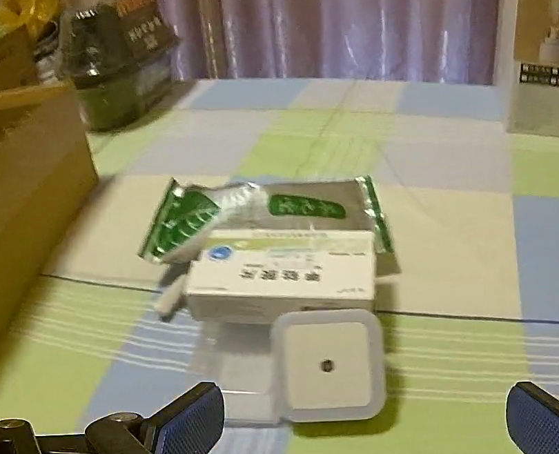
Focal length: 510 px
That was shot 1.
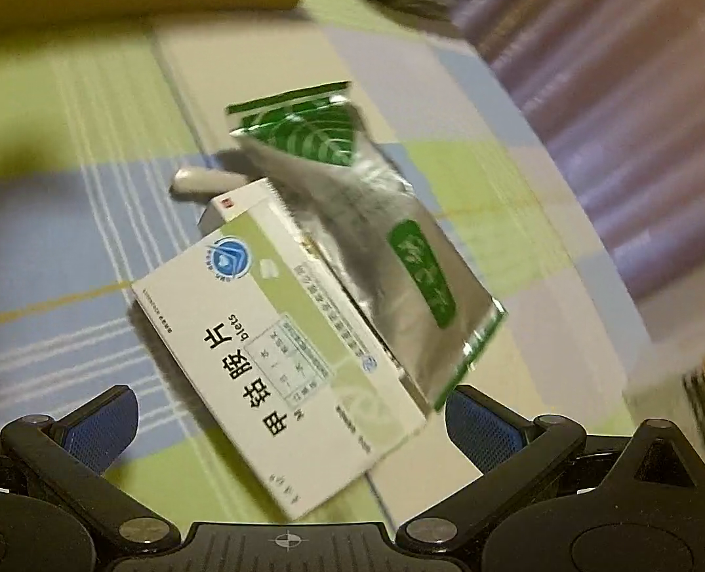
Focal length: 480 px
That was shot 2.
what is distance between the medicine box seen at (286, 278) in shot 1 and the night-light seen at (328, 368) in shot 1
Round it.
7 cm.

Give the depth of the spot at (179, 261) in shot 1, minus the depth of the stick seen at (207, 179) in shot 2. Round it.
16 cm.

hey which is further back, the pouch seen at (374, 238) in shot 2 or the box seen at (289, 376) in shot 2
The pouch.

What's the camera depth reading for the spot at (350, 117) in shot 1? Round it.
64 cm.

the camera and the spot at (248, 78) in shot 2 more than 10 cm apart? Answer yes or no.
Yes.

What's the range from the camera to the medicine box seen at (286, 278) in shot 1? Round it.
33 cm.

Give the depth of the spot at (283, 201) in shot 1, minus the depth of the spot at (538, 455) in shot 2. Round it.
32 cm.

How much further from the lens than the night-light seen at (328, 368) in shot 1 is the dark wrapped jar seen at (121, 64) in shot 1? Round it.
35 cm.

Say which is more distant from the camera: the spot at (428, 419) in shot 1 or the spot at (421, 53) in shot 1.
The spot at (421, 53) in shot 1.

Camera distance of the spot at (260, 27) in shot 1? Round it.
159 cm.

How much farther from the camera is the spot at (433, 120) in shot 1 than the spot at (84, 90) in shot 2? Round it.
39 cm.

